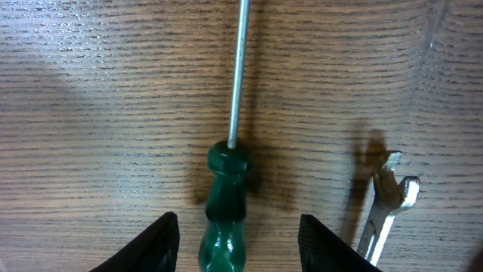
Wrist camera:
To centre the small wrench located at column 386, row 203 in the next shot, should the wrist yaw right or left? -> right
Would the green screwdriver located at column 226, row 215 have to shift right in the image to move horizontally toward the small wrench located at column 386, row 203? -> yes
